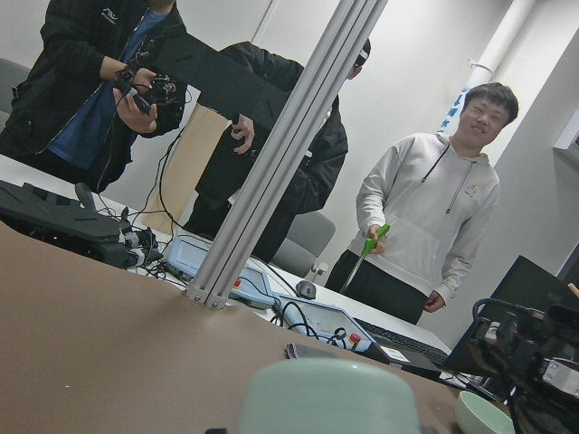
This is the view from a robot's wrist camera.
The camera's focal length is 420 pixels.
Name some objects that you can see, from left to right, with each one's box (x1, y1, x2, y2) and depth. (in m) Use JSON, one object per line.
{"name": "aluminum profile post", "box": [187, 0, 387, 309], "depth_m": 0.657}
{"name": "light green cup", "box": [237, 358, 420, 434], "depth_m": 0.168}
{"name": "black computer mouse", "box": [296, 280, 317, 299], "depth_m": 1.416}
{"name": "black keyboard", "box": [354, 318, 448, 366], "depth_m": 1.410}

